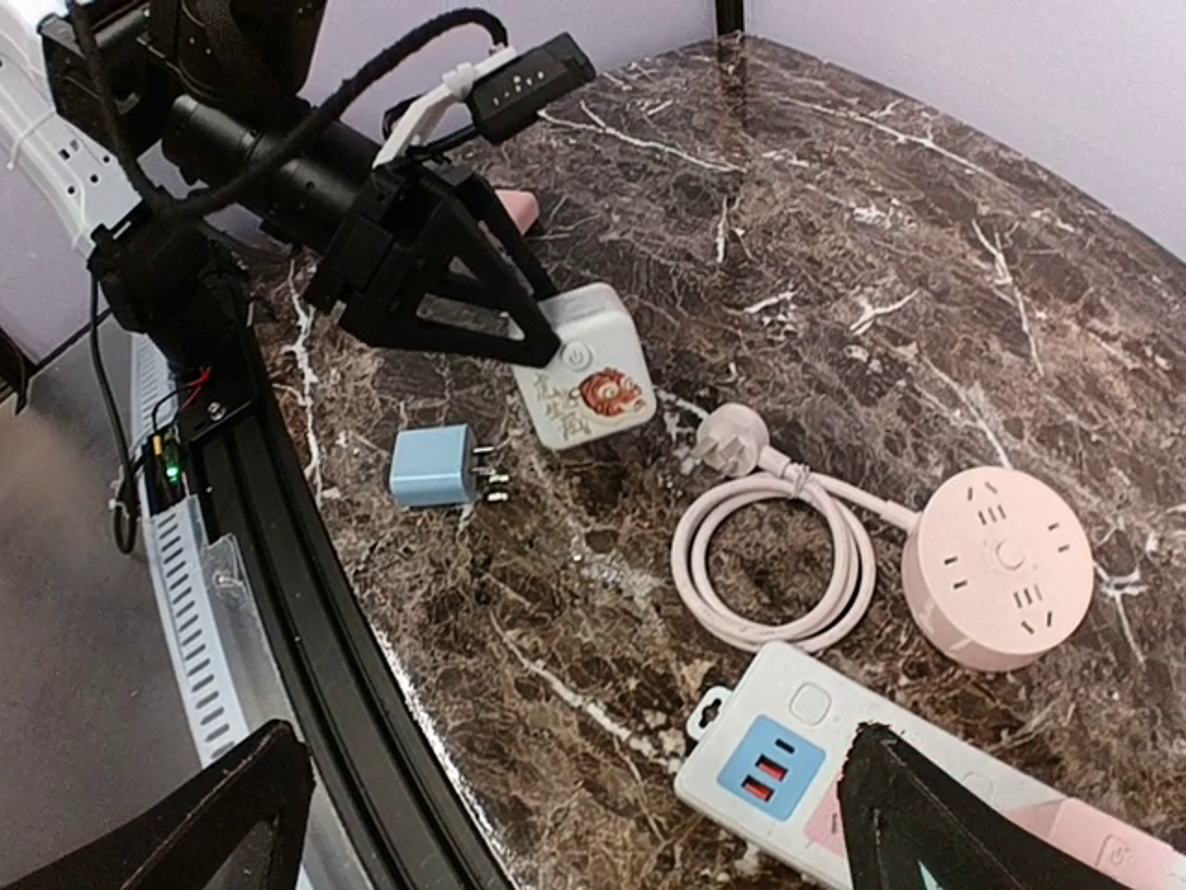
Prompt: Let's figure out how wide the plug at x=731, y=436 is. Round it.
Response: 3 cm.

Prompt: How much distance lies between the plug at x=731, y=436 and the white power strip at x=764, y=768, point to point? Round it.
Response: 16 cm.

